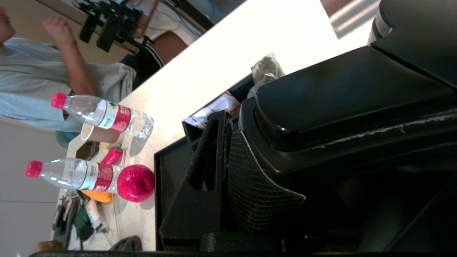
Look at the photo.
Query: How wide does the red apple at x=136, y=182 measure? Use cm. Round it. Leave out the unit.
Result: 7
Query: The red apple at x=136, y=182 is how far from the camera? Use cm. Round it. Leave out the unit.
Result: 47
